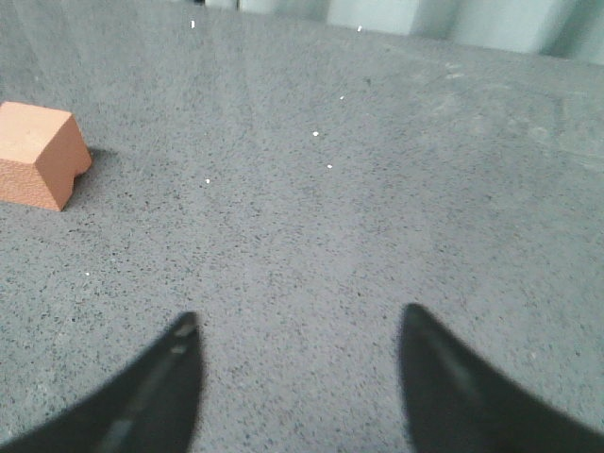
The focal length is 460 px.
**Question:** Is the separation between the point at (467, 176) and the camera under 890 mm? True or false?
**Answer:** True.

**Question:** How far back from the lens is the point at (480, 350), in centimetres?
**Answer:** 35.7

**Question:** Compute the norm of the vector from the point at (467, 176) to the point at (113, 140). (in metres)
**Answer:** 0.368

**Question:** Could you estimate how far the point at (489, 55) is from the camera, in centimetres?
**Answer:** 63.3

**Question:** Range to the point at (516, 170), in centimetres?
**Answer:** 49.1

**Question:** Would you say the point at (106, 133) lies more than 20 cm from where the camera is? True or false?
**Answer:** True.

